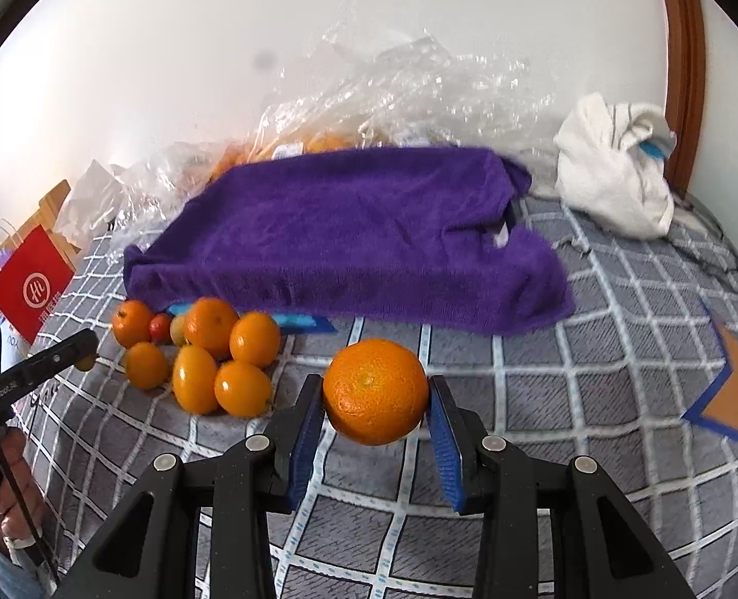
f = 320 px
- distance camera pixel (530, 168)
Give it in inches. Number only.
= 12.6
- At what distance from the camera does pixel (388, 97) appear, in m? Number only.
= 0.371
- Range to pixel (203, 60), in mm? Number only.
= 378
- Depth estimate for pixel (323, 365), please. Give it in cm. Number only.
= 18.2
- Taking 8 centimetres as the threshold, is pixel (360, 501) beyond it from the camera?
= yes
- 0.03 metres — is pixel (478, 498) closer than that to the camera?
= no
